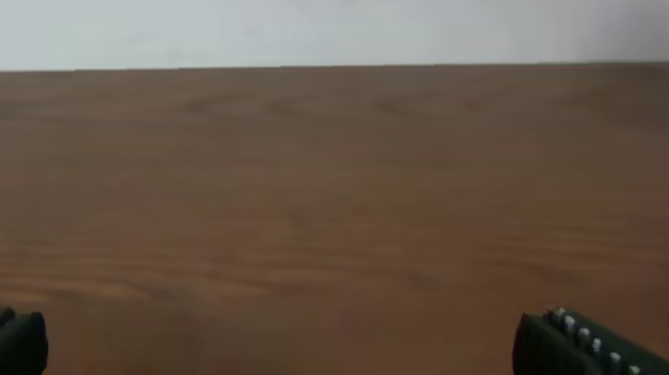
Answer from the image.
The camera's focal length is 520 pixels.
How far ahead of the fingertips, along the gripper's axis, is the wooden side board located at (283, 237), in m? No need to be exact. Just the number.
0.23
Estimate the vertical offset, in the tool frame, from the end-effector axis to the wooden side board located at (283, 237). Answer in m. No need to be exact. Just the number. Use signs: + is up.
-0.14
